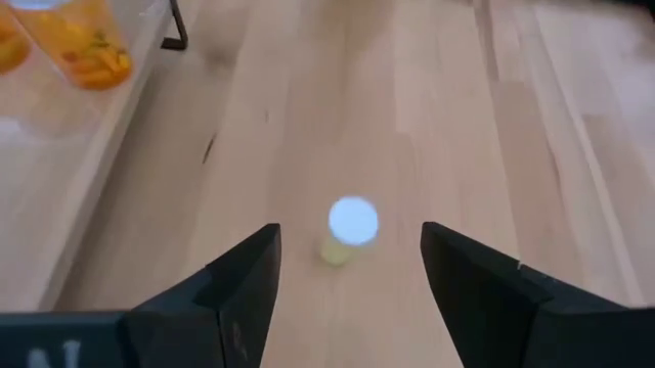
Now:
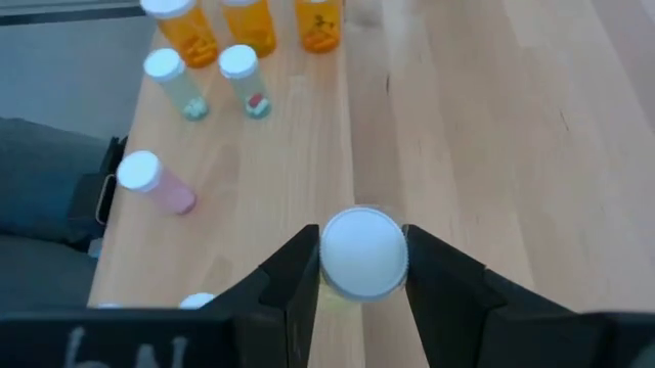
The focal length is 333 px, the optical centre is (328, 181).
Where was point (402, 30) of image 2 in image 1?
[258, 76]
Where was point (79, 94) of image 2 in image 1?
out of view
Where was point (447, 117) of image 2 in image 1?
[273, 211]
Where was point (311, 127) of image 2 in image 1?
[6, 206]
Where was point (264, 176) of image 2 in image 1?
out of view
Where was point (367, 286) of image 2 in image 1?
moved
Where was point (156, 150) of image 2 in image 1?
out of view
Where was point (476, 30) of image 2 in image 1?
[351, 97]
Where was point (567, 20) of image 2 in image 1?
[461, 110]
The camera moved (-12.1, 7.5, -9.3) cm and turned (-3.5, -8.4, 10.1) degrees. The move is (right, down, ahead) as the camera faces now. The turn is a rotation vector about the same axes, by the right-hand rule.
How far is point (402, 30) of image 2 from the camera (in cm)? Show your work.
Same point in image 1: (258, 76)
Lens distortion: small
With the camera's turn undone = (258, 76) rotated by (3.5, 8.4, -10.1) degrees = (288, 66)
Shift in x = 288 - 402 = -114 px
Pixels from centre = 288 - 328 = -40 px
Depth = (focal length · move right - pixels from centre · move ahead) / shift = (333 · (-12.1) - (-40) · (-9.3)) / (-114) = (-4029.3 - 372) / (-114) = -4401.3 / (-114) = 38.6 cm
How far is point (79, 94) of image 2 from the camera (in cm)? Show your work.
Same point in image 1: out of view, so can't triangulate
Depth ≈ 142.3 cm
